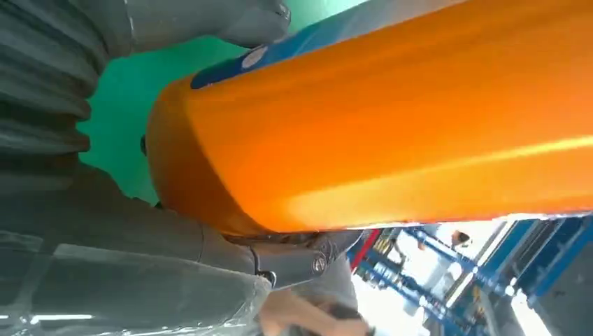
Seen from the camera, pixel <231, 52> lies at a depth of 28.9 centimeters.
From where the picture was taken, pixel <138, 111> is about 24.4 centimeters away.
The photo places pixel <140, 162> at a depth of 27.2 centimeters.
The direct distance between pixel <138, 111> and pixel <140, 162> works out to 5.1 centimeters.
